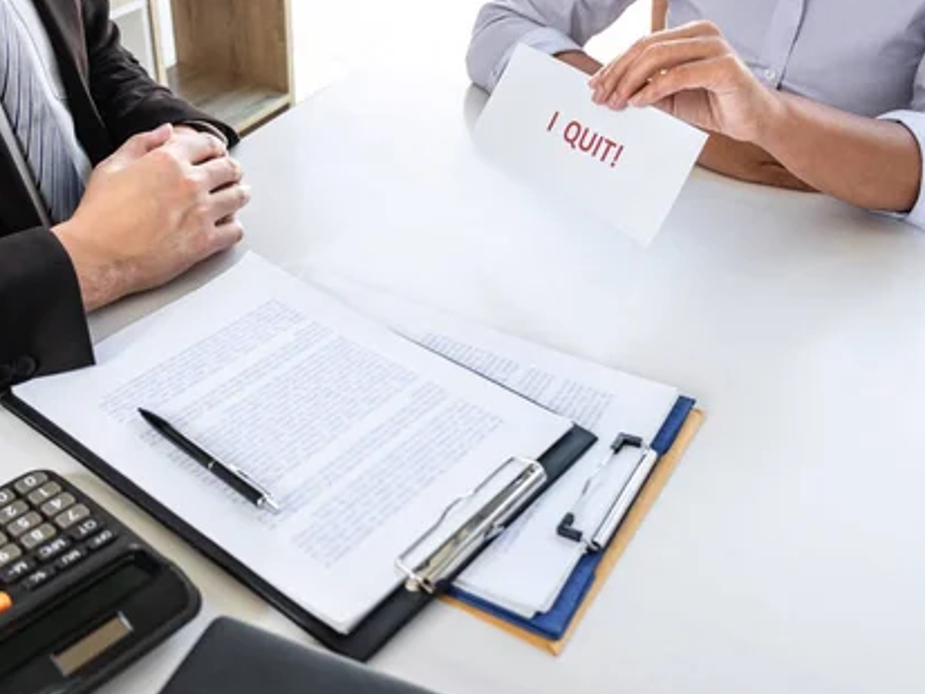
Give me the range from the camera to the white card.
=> around 1159 mm
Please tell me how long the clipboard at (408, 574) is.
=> around 292 mm
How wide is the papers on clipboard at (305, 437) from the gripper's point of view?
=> around 185 mm
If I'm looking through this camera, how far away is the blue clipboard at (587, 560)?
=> around 861 mm
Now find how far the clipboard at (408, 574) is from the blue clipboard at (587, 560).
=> around 108 mm
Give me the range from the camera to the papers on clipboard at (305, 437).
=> around 933 mm
